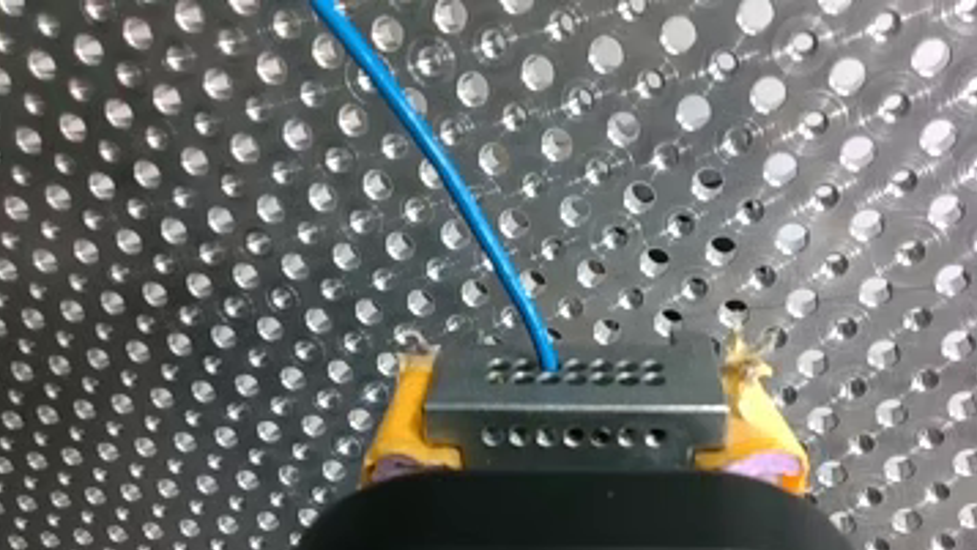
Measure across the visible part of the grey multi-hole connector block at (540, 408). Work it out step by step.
Physical size ≈ 4.3 cm
Edges: (425, 414), (723, 400)
Size in pixels = √((723 - 425)² + (414 - 400)²) = 298 px
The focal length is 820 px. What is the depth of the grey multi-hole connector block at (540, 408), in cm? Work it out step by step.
Depth = focal length · physical size / size in pixels = 820 · 4.3 / 298 = 11.8 cm
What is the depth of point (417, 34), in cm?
23.5
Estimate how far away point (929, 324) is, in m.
0.240
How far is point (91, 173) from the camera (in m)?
0.282
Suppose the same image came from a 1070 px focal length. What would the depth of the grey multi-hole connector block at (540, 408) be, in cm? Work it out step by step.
Depth = focal length · physical size / size in pixels = 1070 · 4.3 / 298 = 15.4 cm
